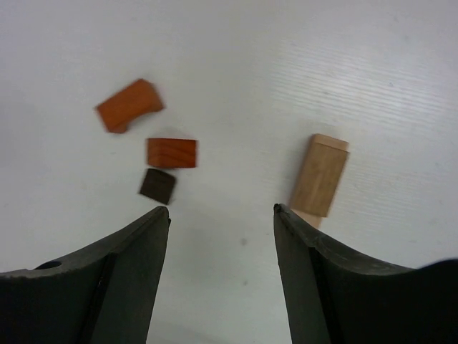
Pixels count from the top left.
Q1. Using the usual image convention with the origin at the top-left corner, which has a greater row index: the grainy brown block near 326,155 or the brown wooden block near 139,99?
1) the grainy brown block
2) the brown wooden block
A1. 1) the grainy brown block

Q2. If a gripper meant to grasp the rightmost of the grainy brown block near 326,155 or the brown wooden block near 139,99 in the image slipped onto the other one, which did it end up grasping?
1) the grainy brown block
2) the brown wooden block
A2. 2) the brown wooden block

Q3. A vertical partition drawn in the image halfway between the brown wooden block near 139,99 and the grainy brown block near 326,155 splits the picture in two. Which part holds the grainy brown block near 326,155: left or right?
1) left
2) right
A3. 2) right

